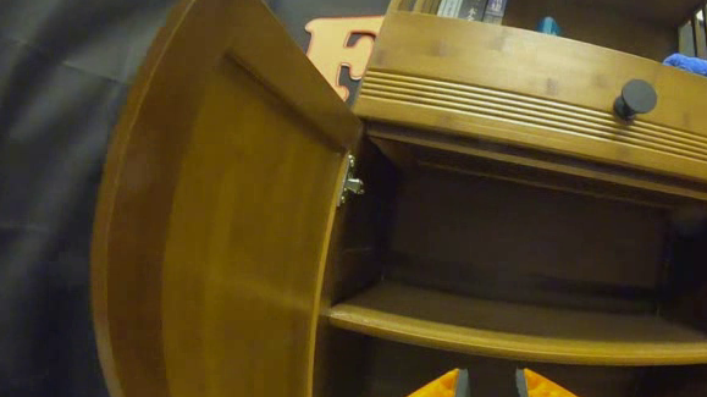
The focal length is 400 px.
How far into the scene is point column 688, row 138, counting from the camera? [cm] Round it. 29
Camera distance of point column 184, row 182? [cm] Round it. 16
Point column 700, row 119 — depth? [cm] Round it. 29
Based on this photo, what's the distance between point column 342, row 3 and point column 184, row 182? [cm] Round it. 104
